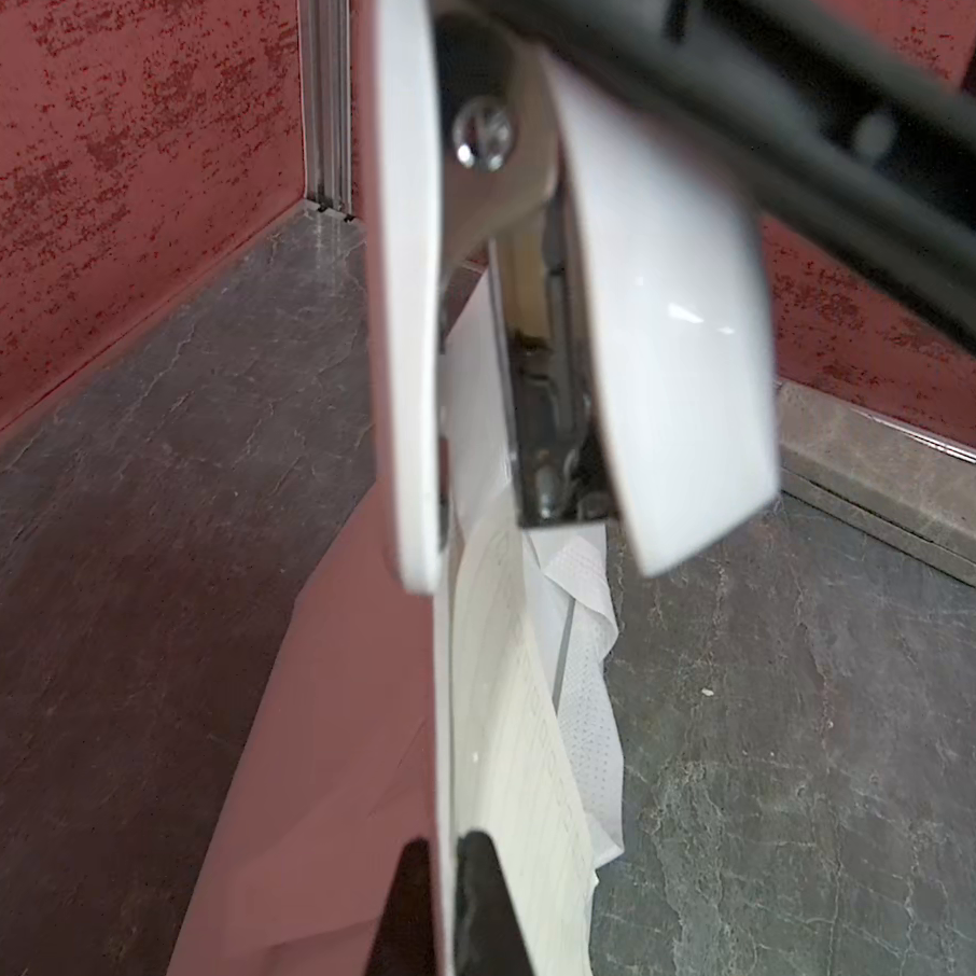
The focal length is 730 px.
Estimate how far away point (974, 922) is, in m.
0.33
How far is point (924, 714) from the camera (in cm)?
39.6
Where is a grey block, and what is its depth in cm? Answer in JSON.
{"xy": [931, 504], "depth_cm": 45.6}
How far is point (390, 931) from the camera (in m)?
0.08
